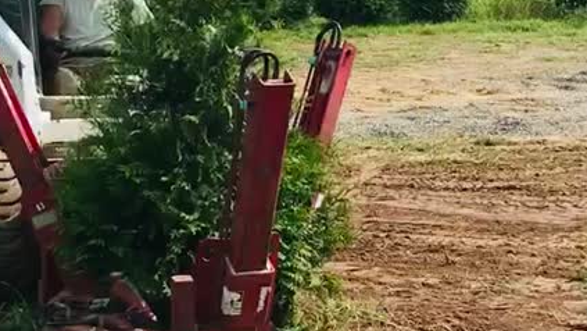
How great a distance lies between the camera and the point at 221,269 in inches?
252

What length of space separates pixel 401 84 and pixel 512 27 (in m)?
6.68

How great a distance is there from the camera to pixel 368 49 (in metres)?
21.8

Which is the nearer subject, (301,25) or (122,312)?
(122,312)

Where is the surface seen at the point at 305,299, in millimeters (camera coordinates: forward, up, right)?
(7374, -687, 64)

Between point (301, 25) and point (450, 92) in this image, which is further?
point (301, 25)

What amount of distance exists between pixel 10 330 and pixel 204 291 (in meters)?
1.30

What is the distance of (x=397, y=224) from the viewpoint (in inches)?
390

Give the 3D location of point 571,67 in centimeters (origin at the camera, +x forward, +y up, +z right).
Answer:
(1882, 128, 363)

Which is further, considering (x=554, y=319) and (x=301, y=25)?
(x=301, y=25)

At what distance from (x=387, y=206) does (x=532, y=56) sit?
10.2m

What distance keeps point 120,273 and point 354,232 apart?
2.75 meters

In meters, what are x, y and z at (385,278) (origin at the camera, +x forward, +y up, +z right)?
(8.45, -0.66, 0.54)

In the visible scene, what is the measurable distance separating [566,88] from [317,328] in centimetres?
1034

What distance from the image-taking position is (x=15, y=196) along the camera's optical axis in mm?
7515

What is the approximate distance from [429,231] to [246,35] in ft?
10.9

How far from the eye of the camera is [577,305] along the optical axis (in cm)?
783

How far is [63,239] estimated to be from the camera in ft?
22.3

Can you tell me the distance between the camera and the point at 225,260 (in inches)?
250

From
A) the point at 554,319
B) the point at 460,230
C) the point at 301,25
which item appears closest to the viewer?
the point at 554,319

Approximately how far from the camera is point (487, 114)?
1512 cm

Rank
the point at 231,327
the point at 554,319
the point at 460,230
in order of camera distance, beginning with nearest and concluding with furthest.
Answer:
the point at 231,327
the point at 554,319
the point at 460,230

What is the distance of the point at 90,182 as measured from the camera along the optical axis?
669 centimetres
